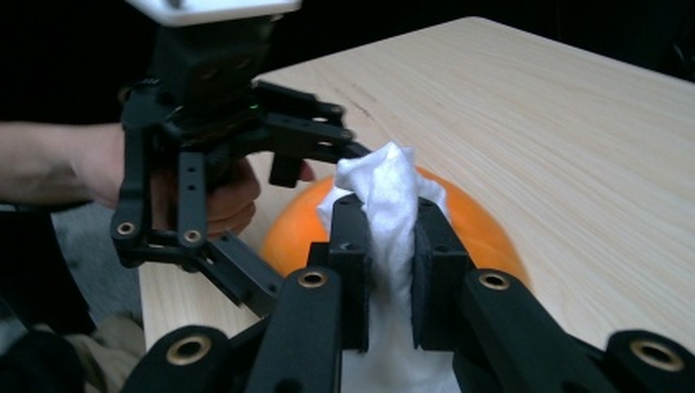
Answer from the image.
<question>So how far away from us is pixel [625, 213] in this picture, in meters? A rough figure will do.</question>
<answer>0.27 meters or so.</answer>
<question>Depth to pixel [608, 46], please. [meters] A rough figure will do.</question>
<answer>It's roughly 1.38 meters from the lens.</answer>
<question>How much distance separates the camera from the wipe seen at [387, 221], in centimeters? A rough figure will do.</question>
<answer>Approximately 9 centimeters.</answer>
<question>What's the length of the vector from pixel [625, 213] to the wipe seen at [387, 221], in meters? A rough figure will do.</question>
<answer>~0.28 meters</answer>
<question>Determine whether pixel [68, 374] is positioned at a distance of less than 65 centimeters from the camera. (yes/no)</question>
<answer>Yes</answer>
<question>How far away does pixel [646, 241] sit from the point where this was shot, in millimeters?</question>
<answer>Pixel [646, 241] sits about 252 millimeters away.</answer>
